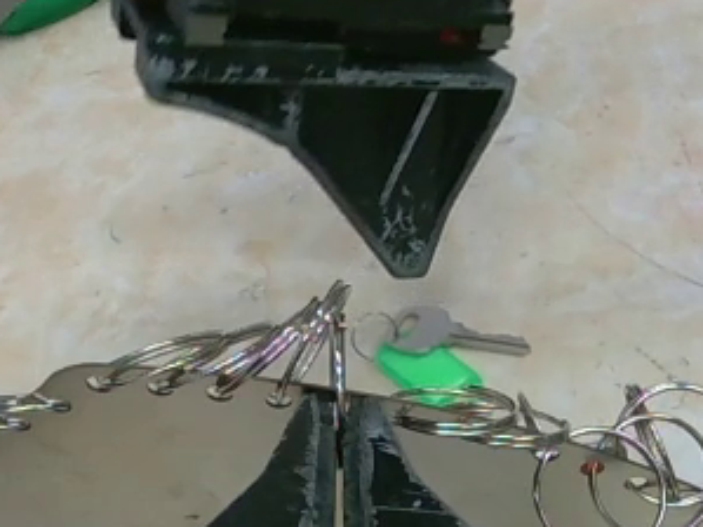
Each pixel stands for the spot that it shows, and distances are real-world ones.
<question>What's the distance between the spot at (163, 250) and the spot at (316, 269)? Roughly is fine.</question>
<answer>0.08 m</answer>
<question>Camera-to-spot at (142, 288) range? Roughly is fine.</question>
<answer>0.41 m</answer>
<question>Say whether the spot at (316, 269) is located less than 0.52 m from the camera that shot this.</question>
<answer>Yes</answer>
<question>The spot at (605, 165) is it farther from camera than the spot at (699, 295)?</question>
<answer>Yes</answer>
